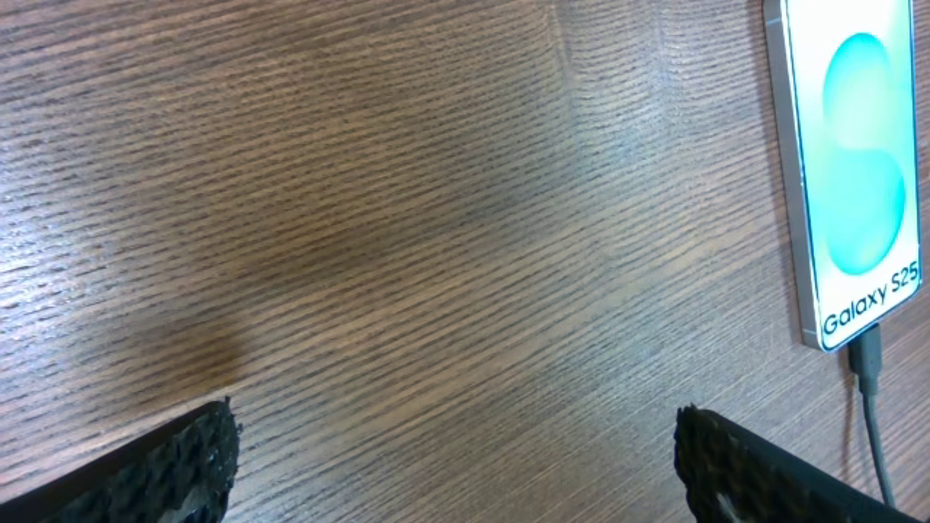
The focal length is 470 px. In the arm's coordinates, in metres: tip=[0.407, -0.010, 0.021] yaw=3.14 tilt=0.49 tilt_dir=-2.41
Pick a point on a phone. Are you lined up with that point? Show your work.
Phone: pixel (840, 41)
Where the gripper would land: (413, 370)
Error right in the image: about 0.157 m
Error up in the image: about 0.104 m
Image right, in the arm's axes = (cos(yaw), sin(yaw)) = (cos(3.14), sin(3.14)) = (-1.000, 0.002)
Image up, in the arm's axes = (-sin(yaw), cos(yaw)) = (-0.002, -1.000)
Move = error right * image right + error up * image up = 0.157 * (-1.000, 0.002) + 0.104 * (-0.002, -1.000) = (-0.157, -0.104) m
Target = tip + move = (0.407, -0.010) + (-0.157, -0.104) = (0.250, -0.114) m
Distance to move = sqrt((-0.157)^2 + (-0.104)^2) = 0.188 m
Lined up (within 0.02 m)? 0.188 >= 0.02, so no
